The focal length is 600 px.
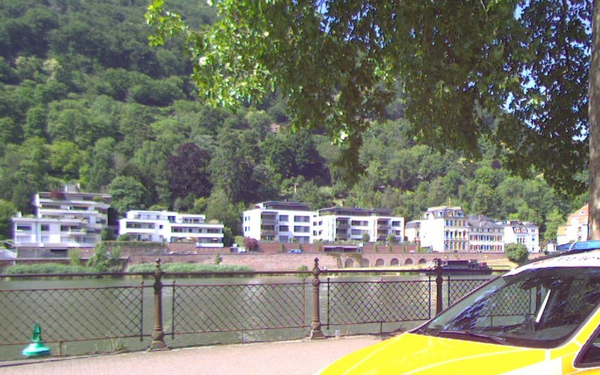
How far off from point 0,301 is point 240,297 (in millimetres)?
3169

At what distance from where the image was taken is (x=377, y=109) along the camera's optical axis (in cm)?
1284

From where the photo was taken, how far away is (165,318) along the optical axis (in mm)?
9486

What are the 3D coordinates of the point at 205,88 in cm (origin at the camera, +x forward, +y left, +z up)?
(852, 122, 126)

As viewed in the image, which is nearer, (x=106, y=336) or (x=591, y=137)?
(x=591, y=137)

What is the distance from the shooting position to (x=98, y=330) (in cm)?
895

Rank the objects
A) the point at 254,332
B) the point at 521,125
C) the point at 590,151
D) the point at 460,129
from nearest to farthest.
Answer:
the point at 590,151, the point at 254,332, the point at 460,129, the point at 521,125

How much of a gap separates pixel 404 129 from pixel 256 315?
364 centimetres

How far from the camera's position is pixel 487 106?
791 centimetres

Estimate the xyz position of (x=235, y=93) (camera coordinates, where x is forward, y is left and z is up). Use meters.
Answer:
(8.28, 0.81, 1.18)

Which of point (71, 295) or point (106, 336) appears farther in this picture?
point (106, 336)

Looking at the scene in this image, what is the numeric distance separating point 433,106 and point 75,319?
5.71 meters

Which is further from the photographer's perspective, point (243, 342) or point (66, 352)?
point (243, 342)

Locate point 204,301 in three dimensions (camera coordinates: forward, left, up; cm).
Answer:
(947, 144, -169)

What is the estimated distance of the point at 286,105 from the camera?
9.67 meters

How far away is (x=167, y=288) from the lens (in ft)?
30.1

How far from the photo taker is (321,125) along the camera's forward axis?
9.21 meters

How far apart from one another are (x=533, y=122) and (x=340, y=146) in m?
8.54

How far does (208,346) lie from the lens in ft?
29.4

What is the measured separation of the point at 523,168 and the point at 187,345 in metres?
12.3

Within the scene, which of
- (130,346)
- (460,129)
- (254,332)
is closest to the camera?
(130,346)

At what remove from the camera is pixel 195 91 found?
29.9 ft

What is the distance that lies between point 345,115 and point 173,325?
13.8ft
